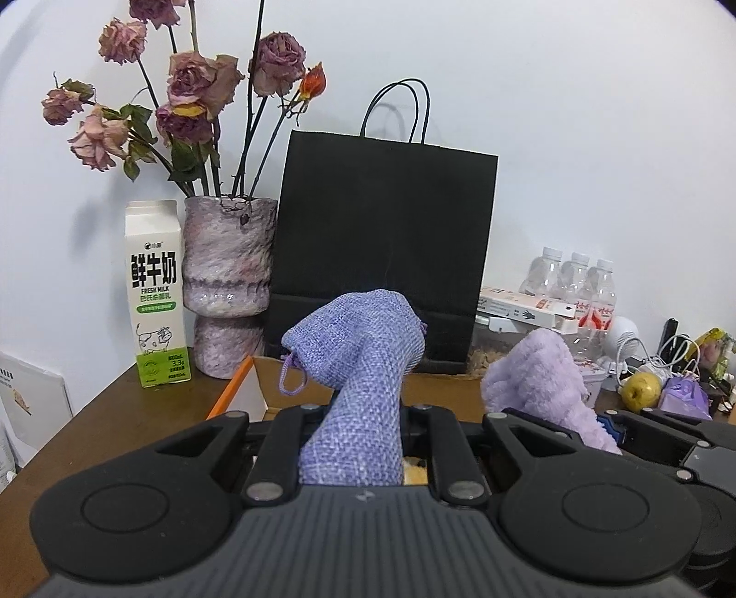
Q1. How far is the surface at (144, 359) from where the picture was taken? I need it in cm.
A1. Estimated at 37.1 centimetres.

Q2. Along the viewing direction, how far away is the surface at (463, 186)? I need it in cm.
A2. About 37.8 centimetres.

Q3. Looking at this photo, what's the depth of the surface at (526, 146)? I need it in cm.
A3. 47.3 centimetres from the camera.

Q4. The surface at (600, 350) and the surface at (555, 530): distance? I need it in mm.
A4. My estimate is 627 millimetres.

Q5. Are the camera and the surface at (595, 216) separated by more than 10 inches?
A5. yes

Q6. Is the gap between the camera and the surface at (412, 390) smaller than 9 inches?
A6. no

